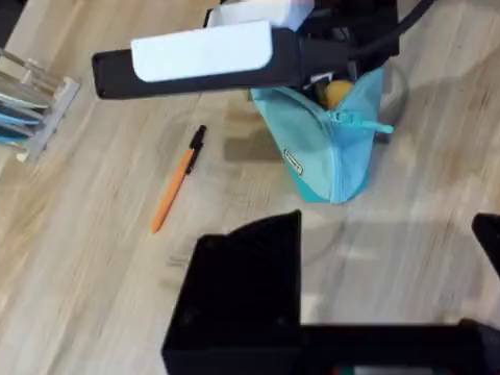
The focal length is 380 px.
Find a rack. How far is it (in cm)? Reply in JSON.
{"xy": [53, 118], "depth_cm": 50.5}
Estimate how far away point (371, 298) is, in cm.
41.9
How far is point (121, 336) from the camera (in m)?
0.45
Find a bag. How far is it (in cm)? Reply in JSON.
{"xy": [326, 141], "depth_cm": 37.4}
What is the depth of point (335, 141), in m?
0.37
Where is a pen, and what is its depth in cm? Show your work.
Pixel: (175, 181)
Edges: (151, 233), (205, 126)
Apparent size = √((205 - 151)² + (233 - 126)²) = 120 px
True size ≈ 14.7 cm
Distance from the camera = focal length · true size / apparent size = 380 · 14.7 / 120 = 46.5 cm
